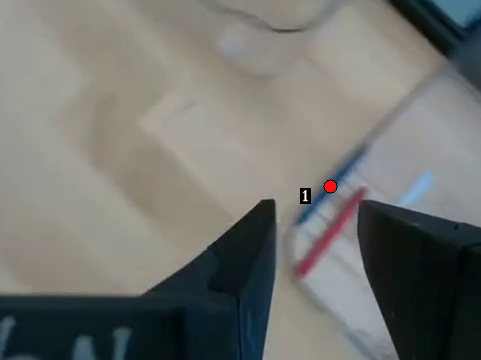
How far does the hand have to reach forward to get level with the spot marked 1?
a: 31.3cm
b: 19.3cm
b

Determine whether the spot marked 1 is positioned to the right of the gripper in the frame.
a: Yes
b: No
a

